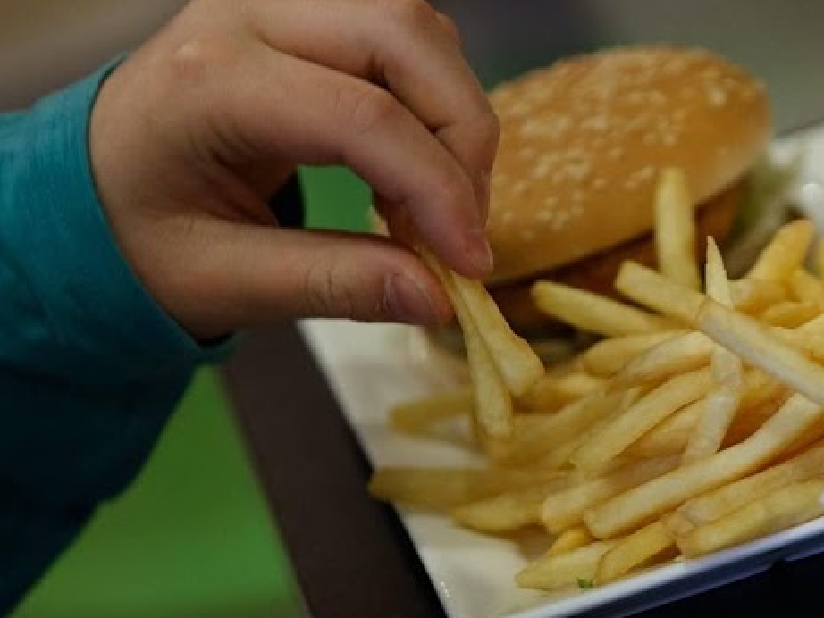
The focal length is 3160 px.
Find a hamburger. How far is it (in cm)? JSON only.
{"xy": [617, 167], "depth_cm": 98.9}
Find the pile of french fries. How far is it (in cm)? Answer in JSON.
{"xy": [676, 400], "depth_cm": 82.8}
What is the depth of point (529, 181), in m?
1.000
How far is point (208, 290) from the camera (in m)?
0.907
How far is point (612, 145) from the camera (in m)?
1.002
